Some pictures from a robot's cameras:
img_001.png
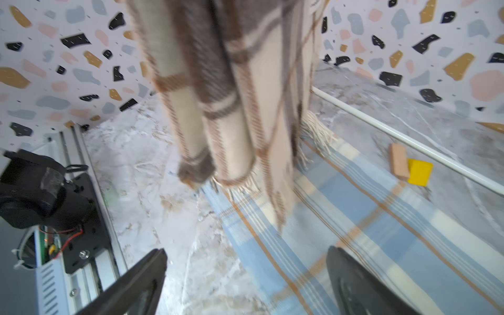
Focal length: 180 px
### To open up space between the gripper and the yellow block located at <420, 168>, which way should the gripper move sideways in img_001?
left

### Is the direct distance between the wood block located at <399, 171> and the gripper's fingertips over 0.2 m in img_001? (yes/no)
yes

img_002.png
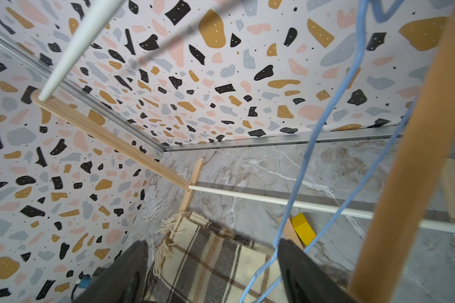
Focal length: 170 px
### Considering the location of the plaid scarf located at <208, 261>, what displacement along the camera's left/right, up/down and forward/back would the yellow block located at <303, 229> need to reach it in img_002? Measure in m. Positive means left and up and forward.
0.197, -0.106, 0.075

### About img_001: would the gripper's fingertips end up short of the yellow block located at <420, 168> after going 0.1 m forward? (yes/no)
yes

